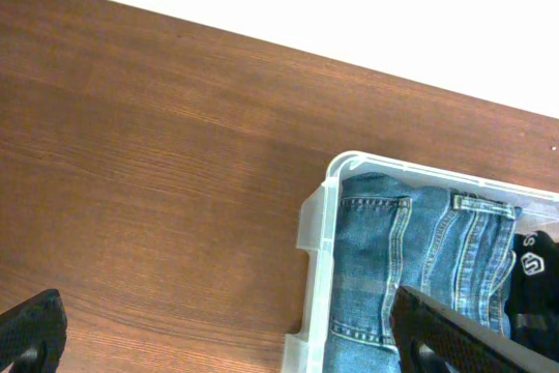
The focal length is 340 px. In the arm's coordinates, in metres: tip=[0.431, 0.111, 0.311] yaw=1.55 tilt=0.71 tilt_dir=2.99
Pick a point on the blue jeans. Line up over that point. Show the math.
Blue jeans: pixel (423, 237)
Where the gripper would land: (199, 280)
Offset right in the image ≈ 0.214 m
Offset up in the image ≈ 0.044 m
Image right, in the arm's axes = (cos(yaw), sin(yaw)) = (cos(1.55), sin(1.55)) = (0.021, 1.000)
Image up, in the arm's axes = (-sin(yaw), cos(yaw)) = (-1.000, 0.021)
Move = offset right · image right + offset up · image up = 0.214 · (0.021, 1.000) + 0.044 · (-1.000, 0.021) = (-0.040, 0.215) m
Target = tip + move = (0.431, 0.111) + (-0.040, 0.215) = (0.391, 0.326) m
Distance to move = √((-0.040)² + 0.215²) = 0.219 m
Lined up already (within 0.02 m)? 0.219 ≥ 0.02, so no
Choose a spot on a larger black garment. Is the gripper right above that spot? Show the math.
Larger black garment: pixel (534, 300)
Where the gripper would land: (199, 280)
Offset right in the image ≈ 0.340 m
Offset up in the image ≈ -0.015 m
Image right, in the arm's axes = (cos(yaw), sin(yaw)) = (cos(1.55), sin(1.55)) = (0.021, 1.000)
Image up, in the arm's axes = (-sin(yaw), cos(yaw)) = (-1.000, 0.021)
Move = offset right · image right + offset up · image up = 0.340 · (0.021, 1.000) + (-0.015) · (-1.000, 0.021) = (0.022, 0.340) m
Target = tip + move = (0.431, 0.111) + (0.022, 0.340) = (0.453, 0.451) m
Distance to move = √(0.022² + 0.340²) = 0.341 m
Lined up (within 0.02 m)? 0.341 ≥ 0.02, so no
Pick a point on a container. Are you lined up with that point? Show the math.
Container: pixel (352, 164)
Where the gripper would land: (199, 280)
Offset right in the image ≈ 0.142 m
Offset up in the image ≈ 0.113 m
Image right, in the arm's axes = (cos(yaw), sin(yaw)) = (cos(1.55), sin(1.55)) = (0.021, 1.000)
Image up, in the arm's axes = (-sin(yaw), cos(yaw)) = (-1.000, 0.021)
Move = offset right · image right + offset up · image up = 0.142 · (0.021, 1.000) + 0.113 · (-1.000, 0.021) = (-0.110, 0.144) m
Target = tip + move = (0.431, 0.111) + (-0.110, 0.144) = (0.321, 0.255) m
Distance to move = √((-0.110)² + 0.144²) = 0.181 m
Lined up (within 0.02 m)? 0.181 ≥ 0.02, so no
